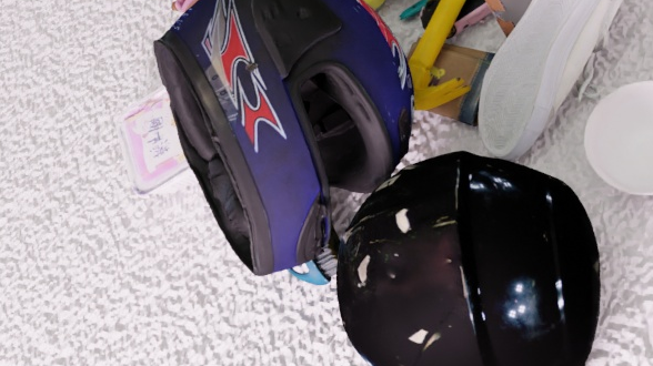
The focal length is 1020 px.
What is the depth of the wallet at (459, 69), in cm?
115.9
